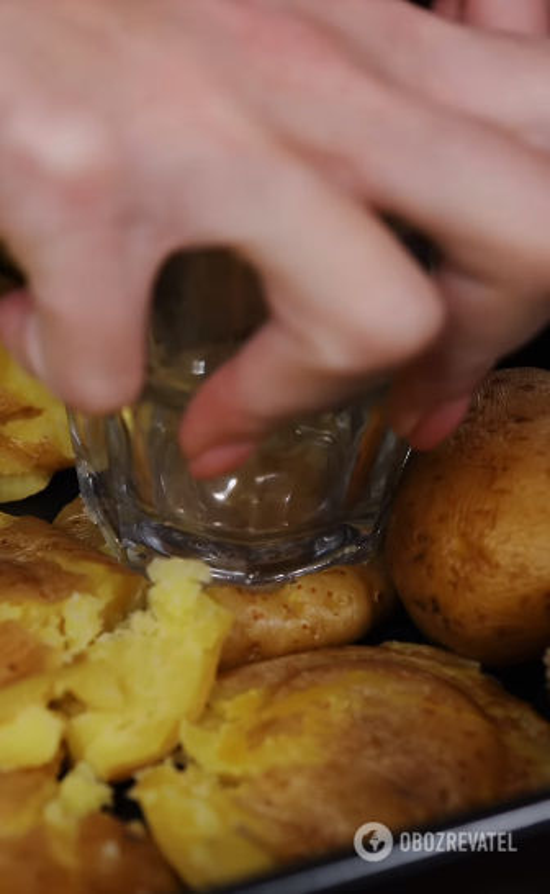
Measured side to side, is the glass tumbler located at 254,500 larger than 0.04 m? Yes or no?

Yes

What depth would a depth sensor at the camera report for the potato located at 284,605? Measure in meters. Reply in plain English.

Its depth is about 0.329 m.

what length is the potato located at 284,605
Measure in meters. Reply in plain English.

About 0.070 m, I think.

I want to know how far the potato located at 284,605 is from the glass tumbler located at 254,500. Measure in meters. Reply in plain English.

About 0.025 m.

